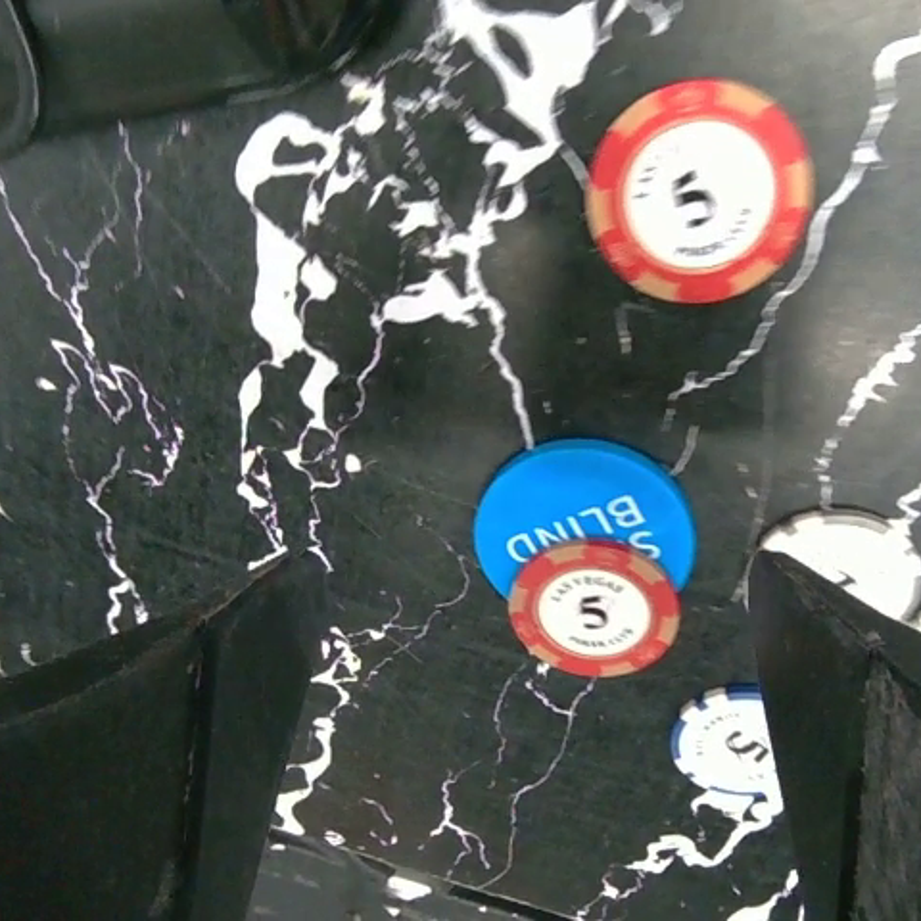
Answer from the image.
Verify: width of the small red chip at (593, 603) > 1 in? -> yes
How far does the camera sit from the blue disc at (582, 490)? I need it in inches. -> It's 7.2 in away.
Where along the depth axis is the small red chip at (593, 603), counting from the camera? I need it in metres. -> I'd estimate 0.194 m.
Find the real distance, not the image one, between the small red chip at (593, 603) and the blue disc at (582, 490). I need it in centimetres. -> ~2.9 cm
